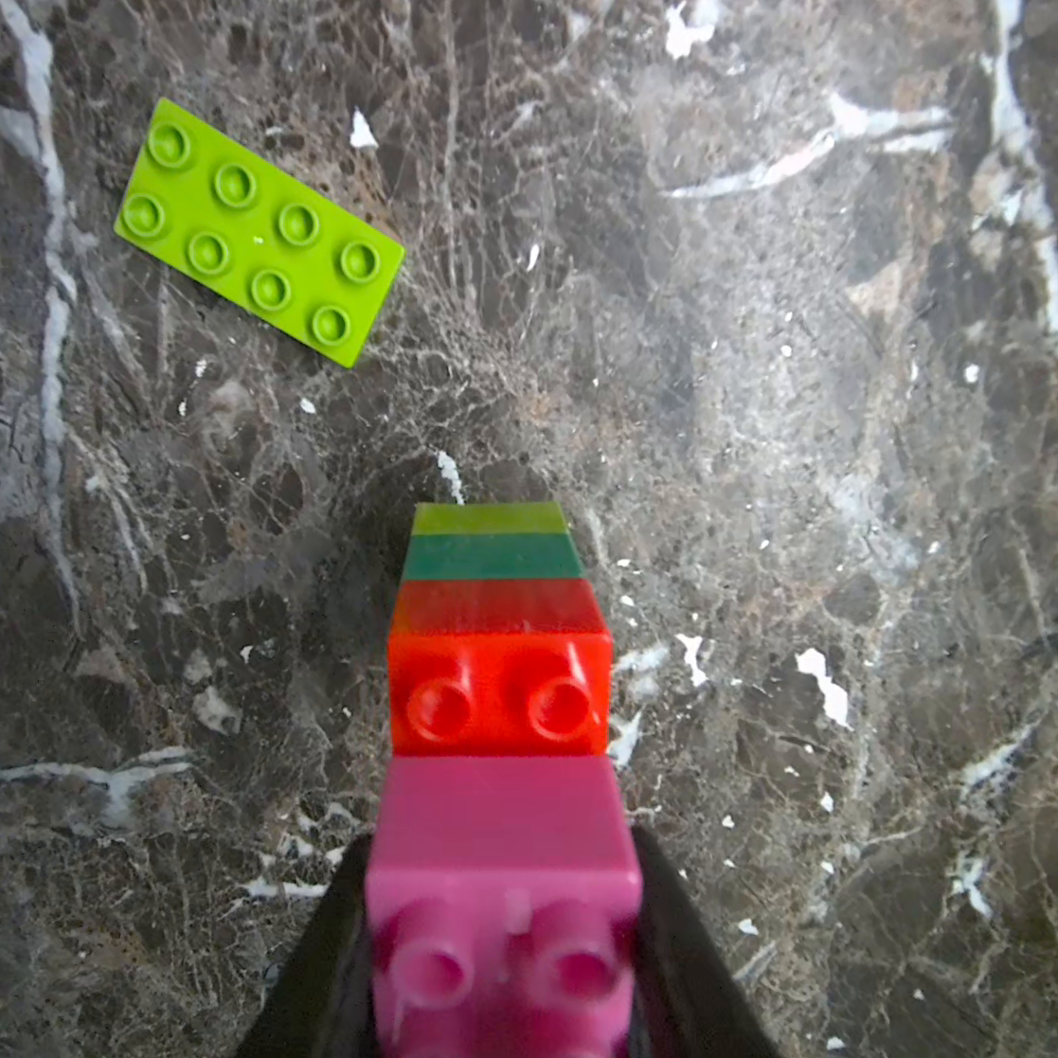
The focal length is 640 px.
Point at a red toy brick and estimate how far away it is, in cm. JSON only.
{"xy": [499, 647], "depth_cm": 9.0}
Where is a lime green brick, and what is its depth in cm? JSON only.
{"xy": [215, 209], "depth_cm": 15.3}
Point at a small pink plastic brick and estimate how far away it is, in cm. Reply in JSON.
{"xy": [506, 876], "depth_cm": 7.3}
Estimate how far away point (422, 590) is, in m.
0.10
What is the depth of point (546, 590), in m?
0.10
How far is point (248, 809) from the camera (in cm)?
21.2
